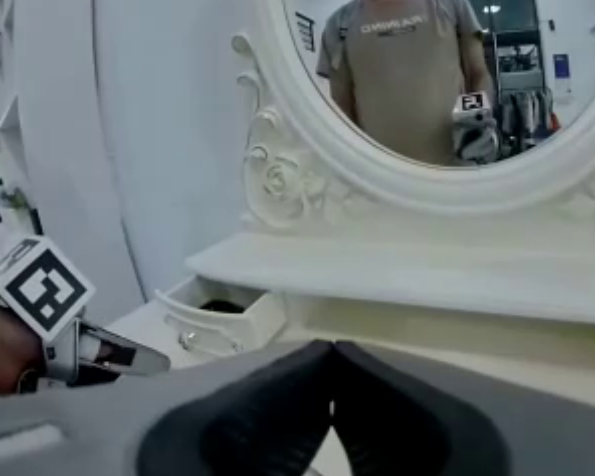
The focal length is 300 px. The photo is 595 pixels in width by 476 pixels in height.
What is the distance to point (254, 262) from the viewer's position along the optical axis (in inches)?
16.66

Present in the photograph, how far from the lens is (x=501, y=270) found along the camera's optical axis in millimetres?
290

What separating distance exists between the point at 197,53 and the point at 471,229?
0.607 m

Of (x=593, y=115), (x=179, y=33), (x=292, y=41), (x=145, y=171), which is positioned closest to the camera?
(x=593, y=115)

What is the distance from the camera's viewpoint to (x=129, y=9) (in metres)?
0.644

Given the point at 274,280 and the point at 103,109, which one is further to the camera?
the point at 103,109

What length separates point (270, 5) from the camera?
35.8 cm

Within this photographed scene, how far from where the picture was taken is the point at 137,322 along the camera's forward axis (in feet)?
1.608

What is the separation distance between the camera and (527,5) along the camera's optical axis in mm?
240

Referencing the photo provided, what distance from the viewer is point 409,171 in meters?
0.343

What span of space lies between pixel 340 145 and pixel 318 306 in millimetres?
224

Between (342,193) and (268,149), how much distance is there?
142 millimetres

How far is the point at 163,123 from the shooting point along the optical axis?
0.684 metres

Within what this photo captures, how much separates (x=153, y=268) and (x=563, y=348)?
1.003 m

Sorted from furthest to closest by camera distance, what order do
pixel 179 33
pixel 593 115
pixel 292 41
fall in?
pixel 179 33, pixel 292 41, pixel 593 115

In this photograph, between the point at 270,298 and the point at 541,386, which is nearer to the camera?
the point at 541,386

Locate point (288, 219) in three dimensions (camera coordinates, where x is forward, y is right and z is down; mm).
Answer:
(487, -15, -29)

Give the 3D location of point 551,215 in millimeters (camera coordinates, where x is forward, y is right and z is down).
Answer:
(278, 288, -16)

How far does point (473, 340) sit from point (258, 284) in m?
0.266

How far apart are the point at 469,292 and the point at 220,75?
55.9 centimetres

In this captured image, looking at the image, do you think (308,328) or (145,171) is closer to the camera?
(308,328)

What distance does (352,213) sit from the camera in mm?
420

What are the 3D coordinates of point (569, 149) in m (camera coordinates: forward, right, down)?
(0.240, 0.290, -0.085)
